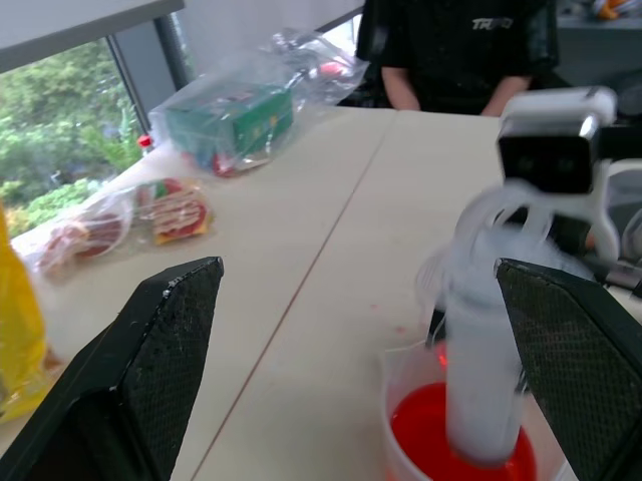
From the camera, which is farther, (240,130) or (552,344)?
(240,130)

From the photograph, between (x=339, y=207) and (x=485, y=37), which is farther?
(x=485, y=37)

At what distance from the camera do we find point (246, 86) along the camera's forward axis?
2.162 feet

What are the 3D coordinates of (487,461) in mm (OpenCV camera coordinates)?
(87, 111, 201)

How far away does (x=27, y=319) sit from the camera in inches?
12.75

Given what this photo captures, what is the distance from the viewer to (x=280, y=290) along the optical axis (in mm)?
414

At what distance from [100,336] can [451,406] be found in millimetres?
178

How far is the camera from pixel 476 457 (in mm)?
202

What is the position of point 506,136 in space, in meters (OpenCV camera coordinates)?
(0.090, -0.053, 0.189)

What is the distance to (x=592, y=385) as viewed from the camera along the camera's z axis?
2.58 inches

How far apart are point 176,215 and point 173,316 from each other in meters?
0.445

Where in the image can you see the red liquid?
(426, 440)

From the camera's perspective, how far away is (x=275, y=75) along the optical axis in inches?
26.76

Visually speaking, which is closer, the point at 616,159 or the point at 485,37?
the point at 616,159

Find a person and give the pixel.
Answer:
(451, 50)

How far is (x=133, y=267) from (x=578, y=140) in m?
0.447

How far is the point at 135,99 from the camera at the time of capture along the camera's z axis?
105.0 centimetres

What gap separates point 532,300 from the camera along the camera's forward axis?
85 mm
